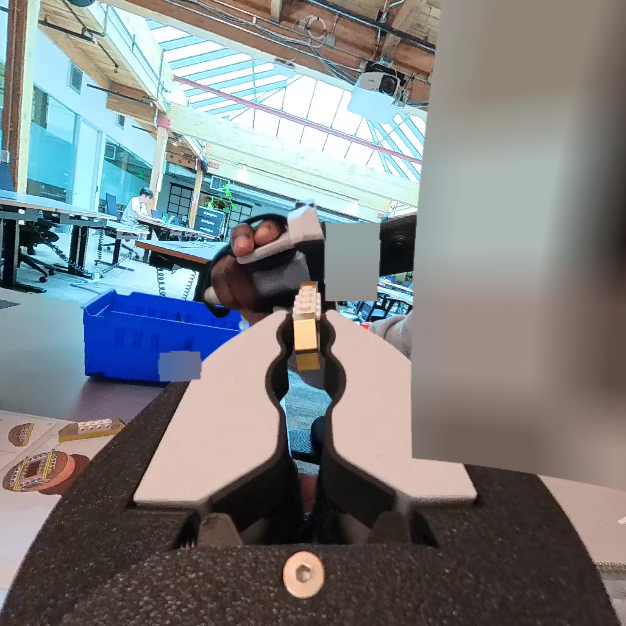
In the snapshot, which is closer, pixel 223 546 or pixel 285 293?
pixel 223 546

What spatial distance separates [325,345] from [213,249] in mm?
2558

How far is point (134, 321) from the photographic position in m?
0.472

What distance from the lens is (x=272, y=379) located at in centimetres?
9.4

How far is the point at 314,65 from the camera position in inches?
161.20

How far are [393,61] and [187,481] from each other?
5.022 meters

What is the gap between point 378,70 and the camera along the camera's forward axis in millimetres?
3692

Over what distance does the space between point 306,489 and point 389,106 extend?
4.267 meters

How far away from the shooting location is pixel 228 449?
0.231 ft

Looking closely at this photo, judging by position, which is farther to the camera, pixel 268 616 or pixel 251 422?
pixel 251 422

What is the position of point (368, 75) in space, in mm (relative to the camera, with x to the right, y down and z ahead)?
(538, -2275, 3550)

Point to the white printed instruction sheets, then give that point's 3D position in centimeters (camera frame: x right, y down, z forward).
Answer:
(29, 454), at (-27.3, 13.9, 31.1)

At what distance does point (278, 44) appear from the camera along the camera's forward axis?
4.021 m

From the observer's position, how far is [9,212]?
2.358m

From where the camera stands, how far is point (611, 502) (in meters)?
0.203

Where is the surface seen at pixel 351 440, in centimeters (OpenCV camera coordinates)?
(0.8, 2.9, 7.3)

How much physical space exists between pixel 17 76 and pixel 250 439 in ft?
17.363

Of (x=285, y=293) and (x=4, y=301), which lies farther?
(x=4, y=301)

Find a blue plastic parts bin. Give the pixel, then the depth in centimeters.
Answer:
(157,336), 48.7 centimeters

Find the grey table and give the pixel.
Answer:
(43, 353)
